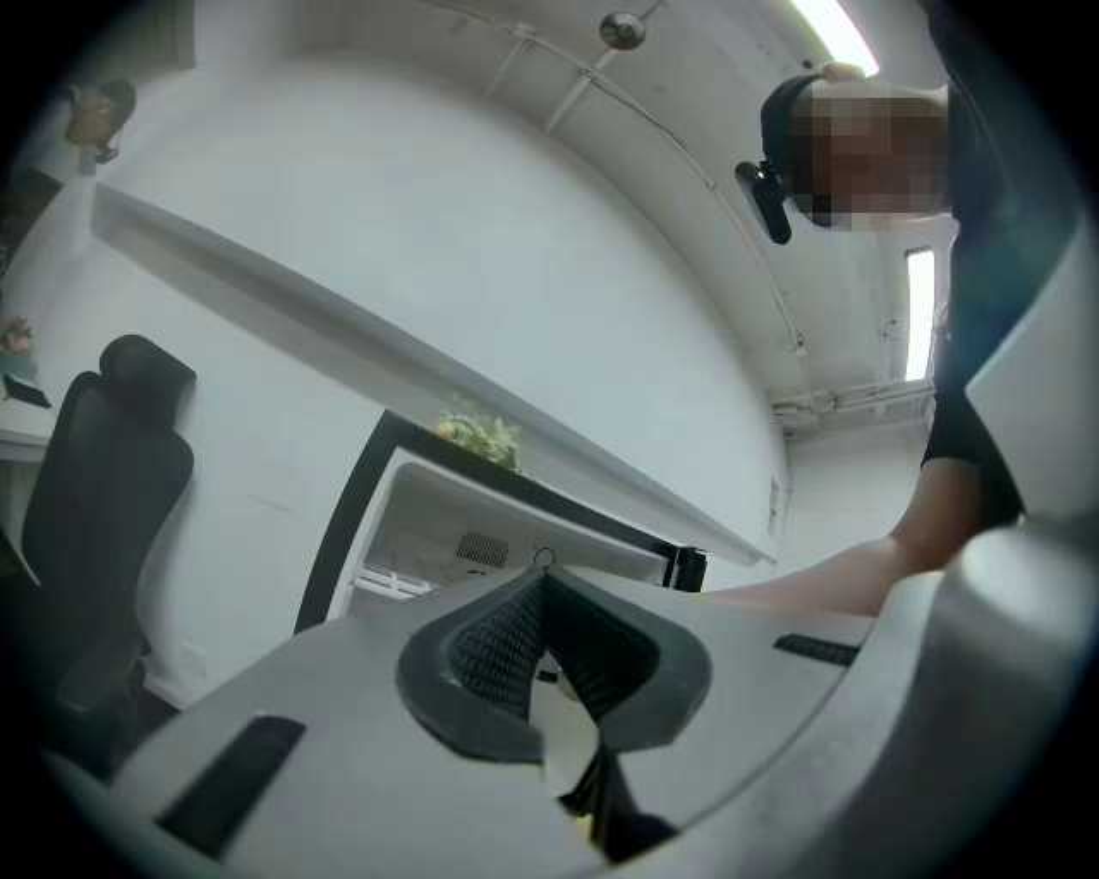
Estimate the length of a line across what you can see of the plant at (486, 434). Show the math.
True size ≈ 13.5 cm
Edge pixels: (445, 414), (517, 450)
Apparent size = √((517 − 445)² + (450 − 414)²) = 80 px
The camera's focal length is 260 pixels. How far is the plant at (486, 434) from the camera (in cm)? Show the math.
Distance = focal length × true size / apparent size = 260 × 13.5 / 80 = 43.9 cm
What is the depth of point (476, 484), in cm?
22.0
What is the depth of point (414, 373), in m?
0.636
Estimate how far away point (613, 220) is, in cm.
104.9
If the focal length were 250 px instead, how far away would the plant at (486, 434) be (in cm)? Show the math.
Distance = focal length × true size / apparent size = 250 × 13.5 / 80 = 42.2 cm
